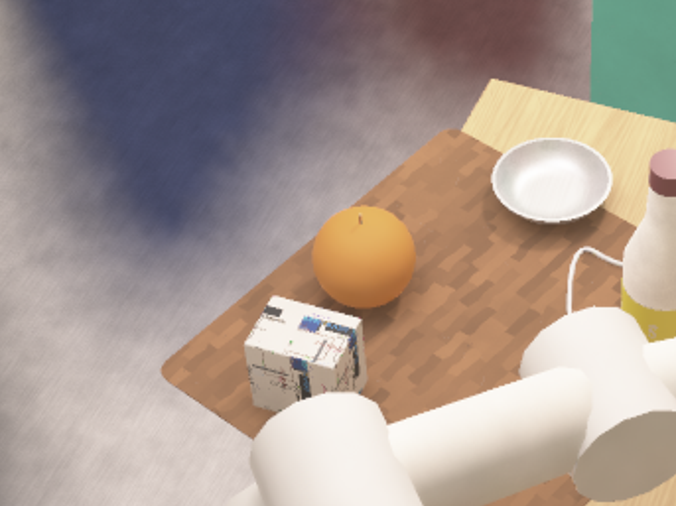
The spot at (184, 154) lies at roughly 2.60 metres from the camera.
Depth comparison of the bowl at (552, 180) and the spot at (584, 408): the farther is the bowl at (552, 180).
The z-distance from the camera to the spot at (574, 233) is 1.62 metres.
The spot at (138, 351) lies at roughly 2.37 metres from the camera.
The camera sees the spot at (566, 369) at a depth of 1.22 metres.
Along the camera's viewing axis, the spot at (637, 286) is 1.40 metres out.
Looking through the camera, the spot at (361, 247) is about 1.53 metres away.
